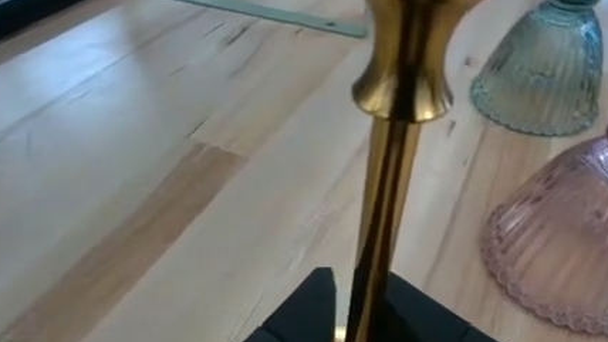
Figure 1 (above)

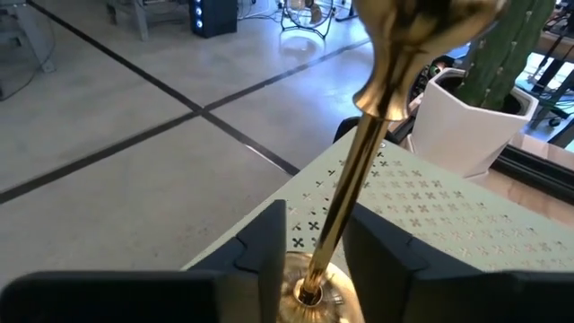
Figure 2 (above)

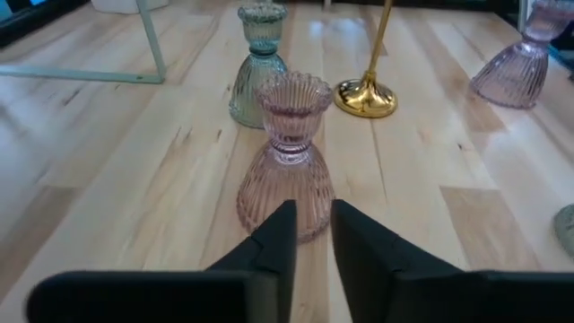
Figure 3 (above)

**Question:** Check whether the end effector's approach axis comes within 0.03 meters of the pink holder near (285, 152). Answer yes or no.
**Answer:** yes

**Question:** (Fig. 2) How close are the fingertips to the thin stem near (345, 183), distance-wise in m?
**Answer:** approximately 0.036 meters

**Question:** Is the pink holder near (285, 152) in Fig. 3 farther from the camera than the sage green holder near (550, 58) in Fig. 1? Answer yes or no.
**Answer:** no

